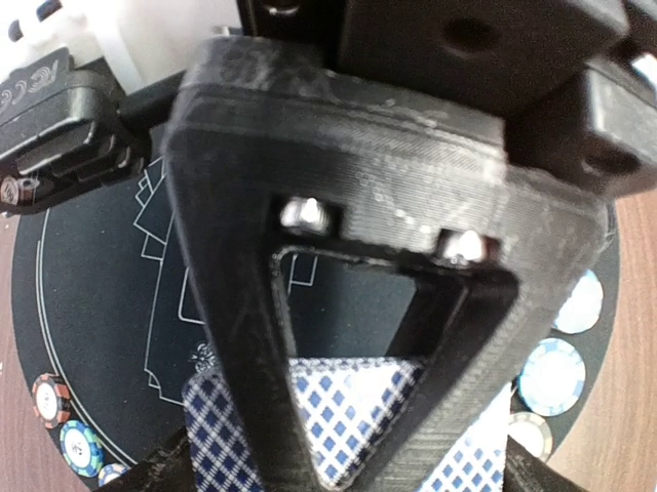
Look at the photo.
The blue disc near (552, 376) has a depth from the camera of 14.8 centimetres.
